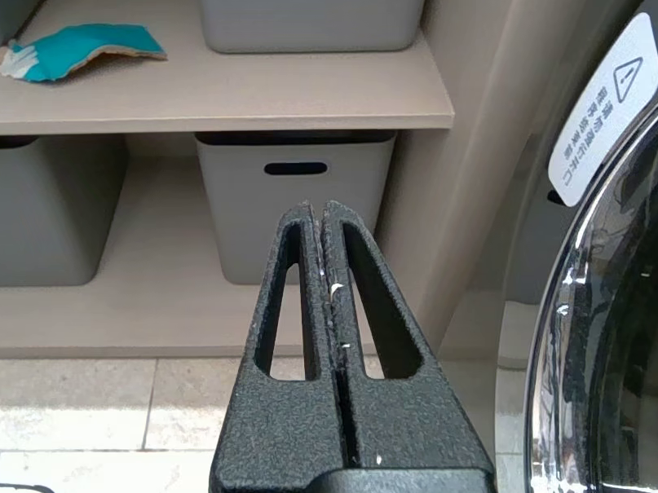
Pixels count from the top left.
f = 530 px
Which is the closer of the two, the spot at pixel (385, 3) or the spot at pixel (546, 345)?
spot at pixel (546, 345)
Can you see whether the spot at pixel (500, 56) or the spot at pixel (657, 209) is farther from the camera?
spot at pixel (500, 56)
does the spot at pixel (650, 99) sit closer to the lens than the spot at pixel (231, 304) does
Yes.
Measure the spot at pixel (657, 209) to the spot at pixel (650, 99), straight line. In meters, please. No need to be exact. Digits only.
0.05
Work out how far the spot at pixel (27, 51) is from the camera's viewpoint. In meters, please. No need to be exact. Digits only.
0.54
What is the direct line distance between the spot at pixel (500, 56) and the spot at pixel (546, 345) in meters? No need to be exact. Digits only.
0.22
How distant is the spot at pixel (231, 304) from the spot at pixel (385, 3) in meters? No need to be exact. Digits only.
0.50
